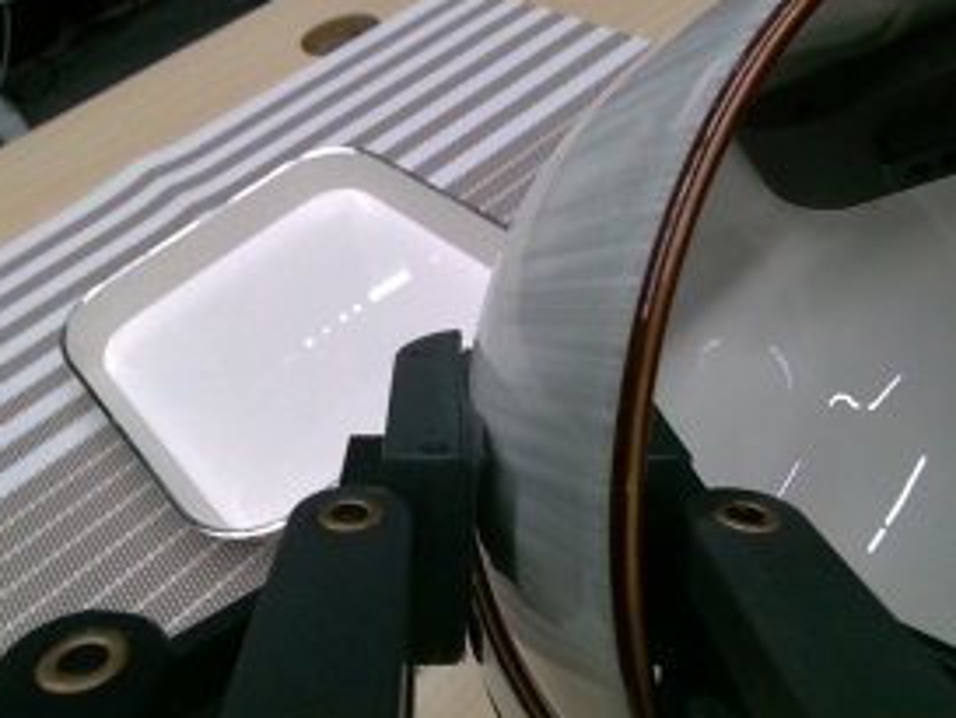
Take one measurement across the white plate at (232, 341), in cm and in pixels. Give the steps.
Actual size ~ 15.1 cm
Edges: (136, 446), (458, 203)
Size in pixels = sqrt((458 - 136)**2 + (446 - 203)**2) = 403 px
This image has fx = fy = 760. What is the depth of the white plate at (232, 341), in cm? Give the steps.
Distance from the camera = focal length * actual size / size in pixels = 760 * 15.1 / 403 = 28.5 cm
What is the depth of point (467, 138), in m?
0.360
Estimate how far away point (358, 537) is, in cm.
7.0
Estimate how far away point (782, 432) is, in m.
0.158
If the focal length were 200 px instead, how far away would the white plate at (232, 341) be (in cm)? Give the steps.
Distance from the camera = focal length * actual size / size in pixels = 200 * 15.1 / 403 = 7.5 cm
